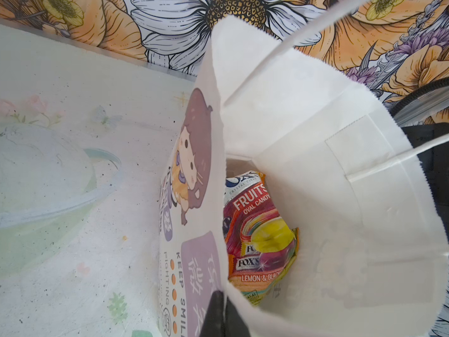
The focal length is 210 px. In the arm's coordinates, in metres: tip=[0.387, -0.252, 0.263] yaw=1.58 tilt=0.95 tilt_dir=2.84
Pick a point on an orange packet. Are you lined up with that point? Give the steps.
Orange packet: pixel (257, 236)
Going straight down, the gripper lands at: (193, 299)
Error right in the picture: about 0.083 m
Error up in the picture: about 0.051 m
Picture right, in the arm's axes = (cos(yaw), sin(yaw)) = (cos(1.58), sin(1.58)) = (-0.009, 1.000)
Picture up, in the arm's axes = (-sin(yaw), cos(yaw)) = (-1.000, -0.009)
Move = error right * picture right + error up * picture up = 0.083 * (-0.009, 1.000) + 0.051 * (-1.000, -0.009) = (-0.052, 0.083) m
Goal = tip + move = (0.387, -0.252) + (-0.052, 0.083) = (0.335, -0.169) m
Length of the move = sqrt((-0.052)^2 + 0.083^2) = 0.098 m
Lined up (within 0.02 m)? 0.098 >= 0.02, so no
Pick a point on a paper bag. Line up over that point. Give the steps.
Paper bag: pixel (306, 130)
Going straight down, the gripper lands at: (193, 299)
Error right in the picture: about 0.106 m
Error up in the picture: about 0.139 m
Picture right, in the arm's axes = (cos(yaw), sin(yaw)) = (cos(1.58), sin(1.58)) = (-0.009, 1.000)
Picture up, in the arm's axes = (-sin(yaw), cos(yaw)) = (-1.000, -0.009)
Move = error right * picture right + error up * picture up = 0.106 * (-0.009, 1.000) + 0.139 * (-1.000, -0.009) = (-0.140, 0.105) m
Goal = tip + move = (0.387, -0.252) + (-0.140, 0.105) = (0.247, -0.147) m
Length of the move = sqrt((-0.140)^2 + 0.105^2) = 0.175 m
Lined up before the move (within 0.02 m)? 0.175 >= 0.02, so no
